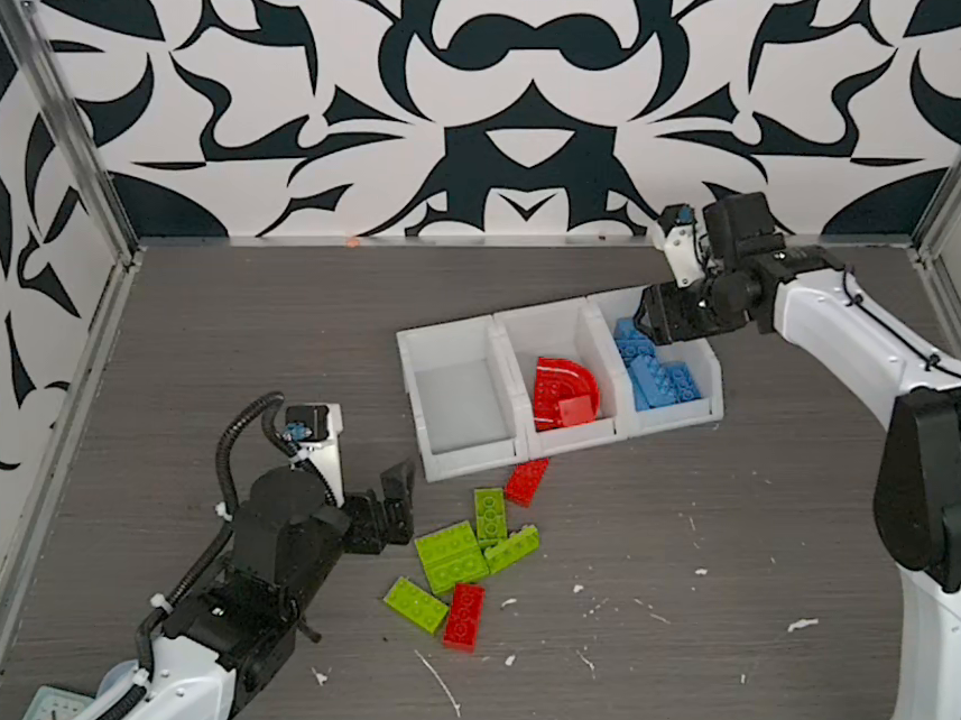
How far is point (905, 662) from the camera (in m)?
0.65
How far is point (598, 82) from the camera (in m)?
1.09
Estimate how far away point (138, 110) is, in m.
1.11
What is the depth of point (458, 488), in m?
0.97
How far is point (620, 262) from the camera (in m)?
1.26
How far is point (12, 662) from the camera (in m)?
0.88
